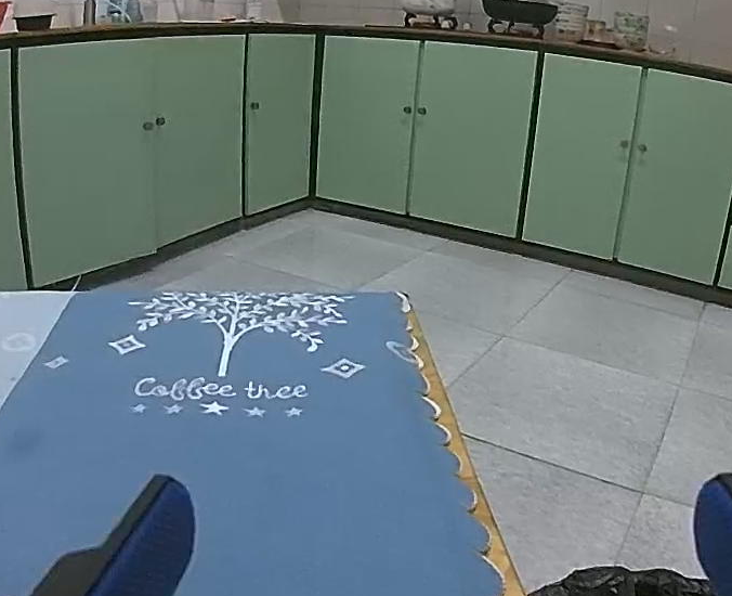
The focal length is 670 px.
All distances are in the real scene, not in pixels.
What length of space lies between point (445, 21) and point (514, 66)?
1.744ft

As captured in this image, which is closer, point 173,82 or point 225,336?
point 225,336

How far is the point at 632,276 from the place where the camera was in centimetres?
219.4

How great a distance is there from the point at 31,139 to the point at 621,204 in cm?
186.5

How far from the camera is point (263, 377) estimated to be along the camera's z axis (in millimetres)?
507

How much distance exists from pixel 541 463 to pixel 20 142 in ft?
5.054

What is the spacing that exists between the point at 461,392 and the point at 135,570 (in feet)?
4.705

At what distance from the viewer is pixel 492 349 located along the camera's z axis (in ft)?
5.559

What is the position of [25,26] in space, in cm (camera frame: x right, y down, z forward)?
(-96.2, -74.1, 156.3)

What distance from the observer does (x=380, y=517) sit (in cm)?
36.5

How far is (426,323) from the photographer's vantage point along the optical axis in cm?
182.4

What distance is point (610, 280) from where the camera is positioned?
7.230 ft

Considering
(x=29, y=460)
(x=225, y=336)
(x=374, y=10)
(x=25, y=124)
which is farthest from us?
(x=374, y=10)

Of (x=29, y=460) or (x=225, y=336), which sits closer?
(x=29, y=460)

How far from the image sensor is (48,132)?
1686 millimetres

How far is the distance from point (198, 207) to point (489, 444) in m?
1.425

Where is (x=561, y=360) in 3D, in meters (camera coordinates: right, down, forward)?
(0.497, 0.159, 1.646)

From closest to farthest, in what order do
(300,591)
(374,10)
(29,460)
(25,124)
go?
1. (300,591)
2. (29,460)
3. (25,124)
4. (374,10)

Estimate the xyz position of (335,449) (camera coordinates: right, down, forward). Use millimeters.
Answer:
(-21, 97, 425)

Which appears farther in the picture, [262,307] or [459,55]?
[459,55]

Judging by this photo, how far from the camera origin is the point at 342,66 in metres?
2.574

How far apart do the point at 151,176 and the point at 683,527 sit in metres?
1.806

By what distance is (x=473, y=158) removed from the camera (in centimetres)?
239.4
